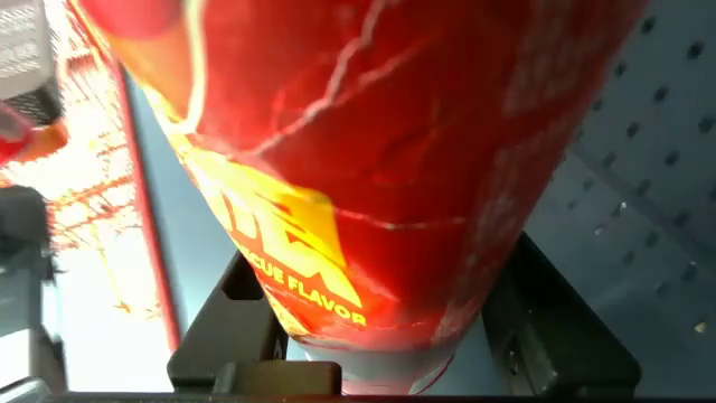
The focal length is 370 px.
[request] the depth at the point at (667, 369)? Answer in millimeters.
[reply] 243 millimeters
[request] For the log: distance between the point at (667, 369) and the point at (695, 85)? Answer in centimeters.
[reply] 18.6 centimeters
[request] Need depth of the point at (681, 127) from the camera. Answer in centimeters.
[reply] 18.2 centimeters
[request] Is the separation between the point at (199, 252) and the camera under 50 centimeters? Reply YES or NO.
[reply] YES
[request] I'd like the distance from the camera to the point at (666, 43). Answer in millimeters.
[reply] 174 millimeters
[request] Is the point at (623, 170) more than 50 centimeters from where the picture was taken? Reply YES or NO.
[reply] NO
